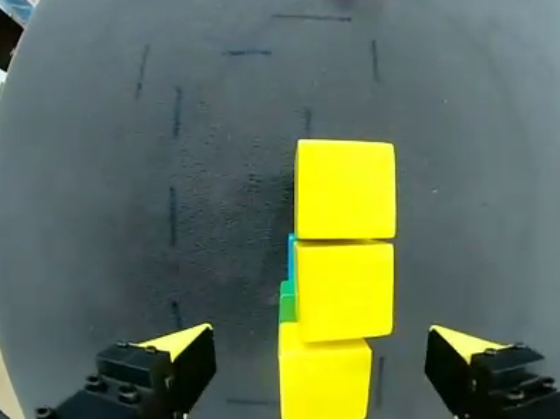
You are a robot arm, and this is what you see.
The yellow cube at (344, 178) is roughly 3.1 cm across.
The yellow cube at (344, 178) has a depth from the camera of 9.0 cm.
